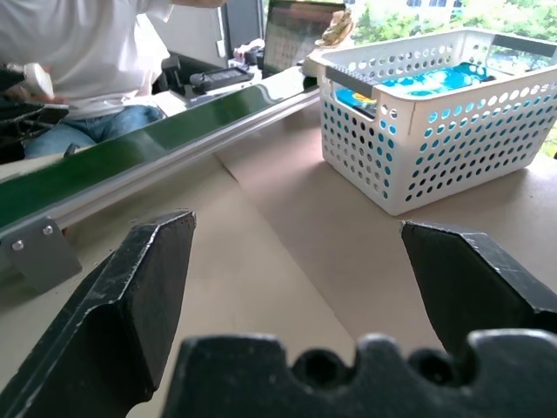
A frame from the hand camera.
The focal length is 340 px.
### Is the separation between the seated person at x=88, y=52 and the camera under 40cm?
no

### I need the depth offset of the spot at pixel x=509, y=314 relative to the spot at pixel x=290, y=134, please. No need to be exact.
approx. -46cm

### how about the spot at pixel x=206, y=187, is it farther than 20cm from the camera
yes

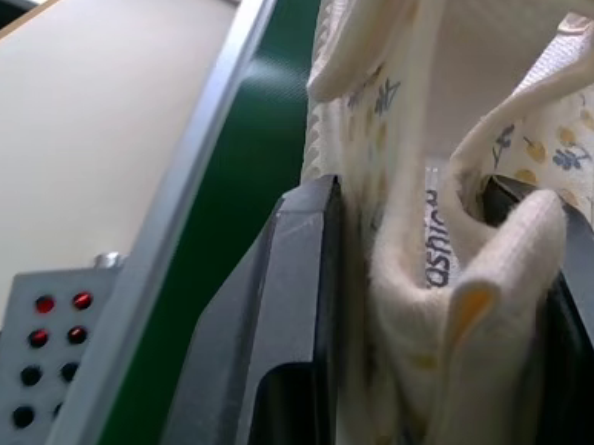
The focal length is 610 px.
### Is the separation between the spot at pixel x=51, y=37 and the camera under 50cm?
yes

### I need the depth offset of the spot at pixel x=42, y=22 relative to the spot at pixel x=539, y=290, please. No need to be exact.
approx. 21cm

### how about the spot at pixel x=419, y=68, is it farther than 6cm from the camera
yes

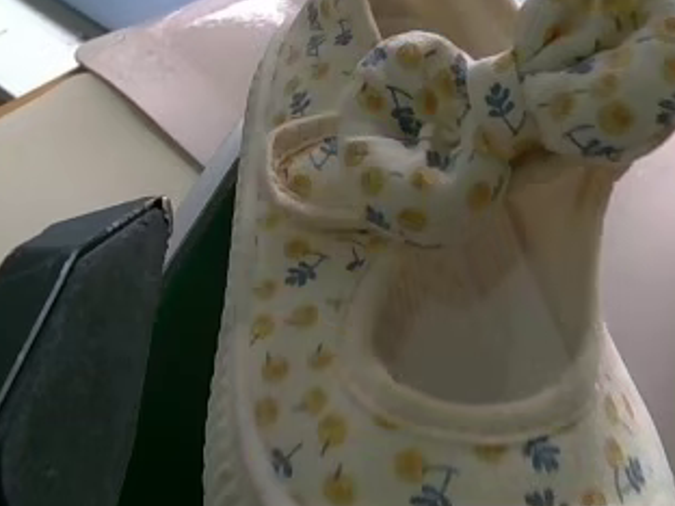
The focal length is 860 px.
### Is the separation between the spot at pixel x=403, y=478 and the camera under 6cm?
no

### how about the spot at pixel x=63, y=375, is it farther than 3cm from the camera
yes

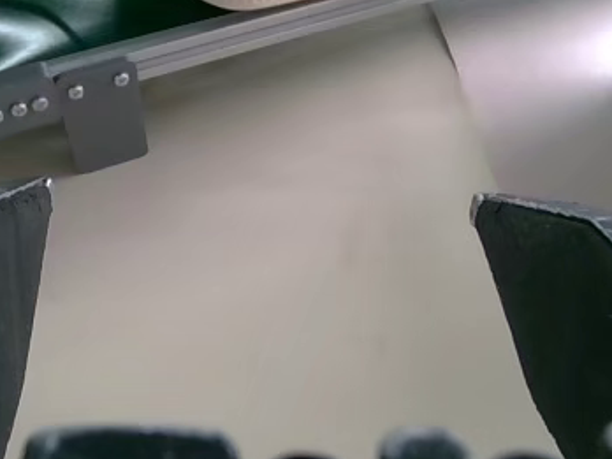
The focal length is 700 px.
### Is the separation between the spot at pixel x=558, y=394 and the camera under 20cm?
yes

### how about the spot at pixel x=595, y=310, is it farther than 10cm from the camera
no

